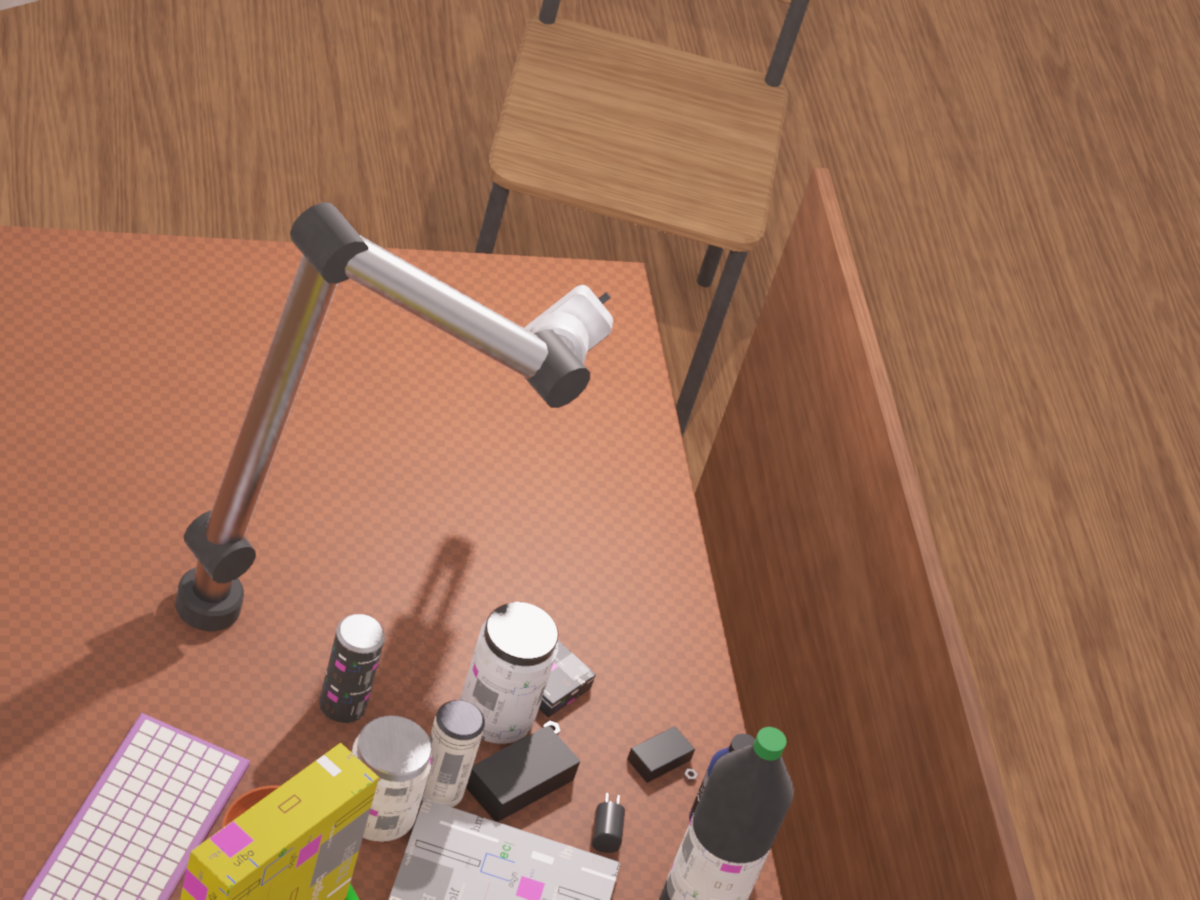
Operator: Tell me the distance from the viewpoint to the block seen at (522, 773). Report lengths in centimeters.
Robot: About 325 cm from the camera.
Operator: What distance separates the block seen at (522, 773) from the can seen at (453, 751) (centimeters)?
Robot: roughly 12 cm
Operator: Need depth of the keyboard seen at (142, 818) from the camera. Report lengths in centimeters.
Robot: The keyboard seen at (142, 818) sits about 313 cm away.
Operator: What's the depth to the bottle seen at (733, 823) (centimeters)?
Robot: Around 304 cm.
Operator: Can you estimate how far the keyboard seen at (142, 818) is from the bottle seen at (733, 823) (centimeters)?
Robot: About 62 cm.
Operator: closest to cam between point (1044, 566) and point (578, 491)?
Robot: Point (578, 491) is closer to the camera.
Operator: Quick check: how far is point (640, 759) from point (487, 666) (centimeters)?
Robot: About 22 cm apart.
